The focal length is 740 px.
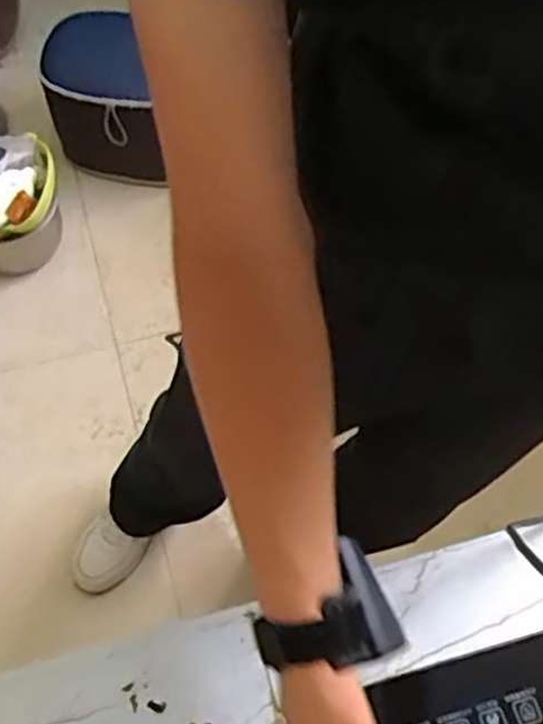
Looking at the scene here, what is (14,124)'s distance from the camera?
63.47 inches

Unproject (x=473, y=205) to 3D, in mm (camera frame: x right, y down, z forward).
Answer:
(106, -81, 399)

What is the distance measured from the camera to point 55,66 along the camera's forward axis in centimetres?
139.6

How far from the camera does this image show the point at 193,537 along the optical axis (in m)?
1.277

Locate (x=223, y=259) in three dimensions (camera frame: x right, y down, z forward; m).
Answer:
(-0.021, -0.044, 0.328)

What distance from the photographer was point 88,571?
47.74 inches

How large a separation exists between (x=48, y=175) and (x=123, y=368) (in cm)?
37.9

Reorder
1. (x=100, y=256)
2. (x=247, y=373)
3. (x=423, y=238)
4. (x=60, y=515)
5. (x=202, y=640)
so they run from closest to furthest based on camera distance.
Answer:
1. (x=247, y=373)
2. (x=423, y=238)
3. (x=202, y=640)
4. (x=60, y=515)
5. (x=100, y=256)

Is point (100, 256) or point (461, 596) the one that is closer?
point (461, 596)

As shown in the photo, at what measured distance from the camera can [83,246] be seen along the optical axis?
149.4 centimetres

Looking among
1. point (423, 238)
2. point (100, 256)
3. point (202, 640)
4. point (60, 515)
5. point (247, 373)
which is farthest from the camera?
point (100, 256)

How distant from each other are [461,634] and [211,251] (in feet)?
1.108

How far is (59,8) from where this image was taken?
5.833 feet

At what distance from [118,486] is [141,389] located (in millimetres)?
274

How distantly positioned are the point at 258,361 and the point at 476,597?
0.290 metres

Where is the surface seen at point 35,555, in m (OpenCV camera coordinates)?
(-0.413, 0.340, 1.254)

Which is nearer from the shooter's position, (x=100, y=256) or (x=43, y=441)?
(x=43, y=441)

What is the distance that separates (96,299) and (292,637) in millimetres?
1212

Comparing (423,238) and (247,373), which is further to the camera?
(423,238)

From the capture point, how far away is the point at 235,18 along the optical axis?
10.72 inches

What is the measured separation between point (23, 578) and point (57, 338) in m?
0.461

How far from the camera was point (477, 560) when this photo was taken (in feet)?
1.738

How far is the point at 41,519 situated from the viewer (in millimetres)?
1288
